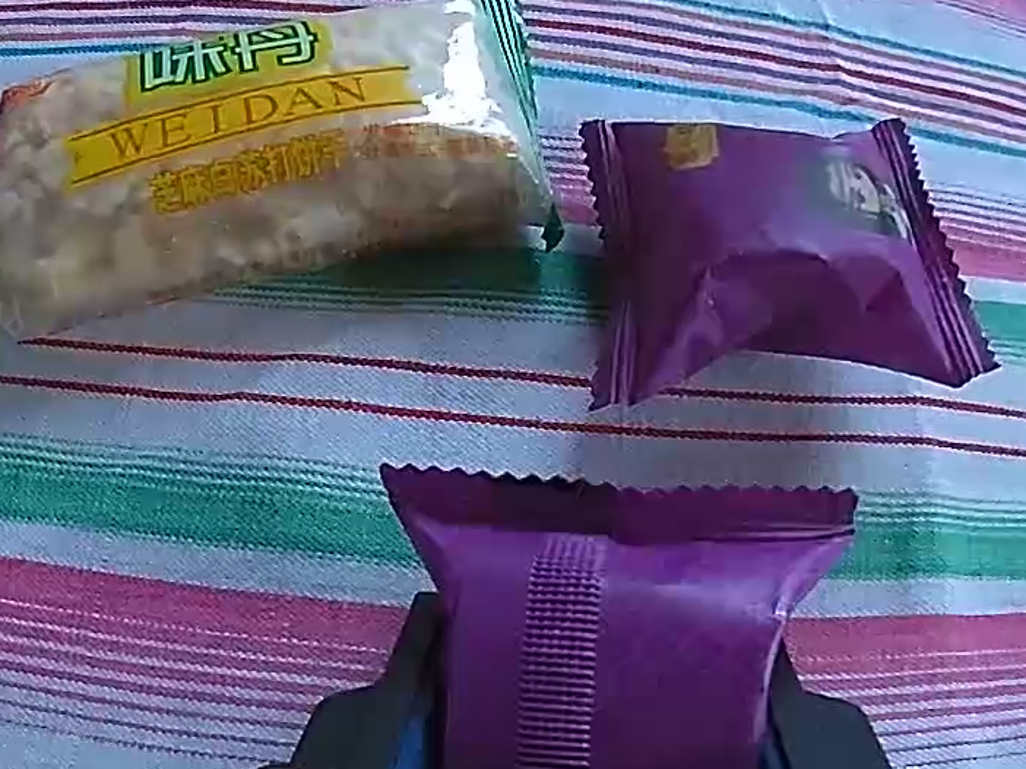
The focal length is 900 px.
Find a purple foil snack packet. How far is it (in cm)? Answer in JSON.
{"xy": [741, 237], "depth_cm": 12.5}
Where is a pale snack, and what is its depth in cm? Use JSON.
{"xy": [303, 144], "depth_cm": 13.0}
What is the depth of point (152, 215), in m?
0.124
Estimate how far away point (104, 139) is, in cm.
12.5
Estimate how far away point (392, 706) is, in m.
0.089
